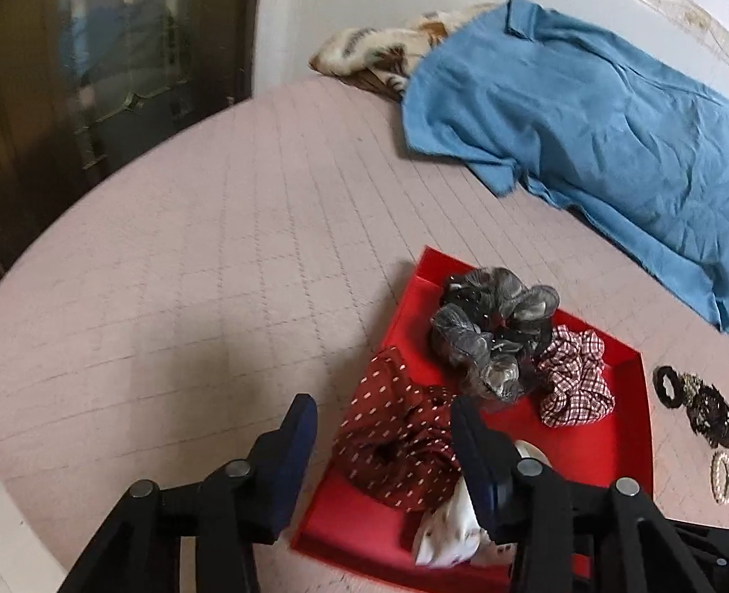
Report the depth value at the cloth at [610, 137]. 38.7 cm
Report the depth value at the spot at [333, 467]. 17.4 cm
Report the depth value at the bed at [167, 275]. 25.3 cm
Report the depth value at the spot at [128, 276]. 24.7 cm
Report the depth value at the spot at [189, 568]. 12.5 cm
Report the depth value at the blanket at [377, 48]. 52.6 cm
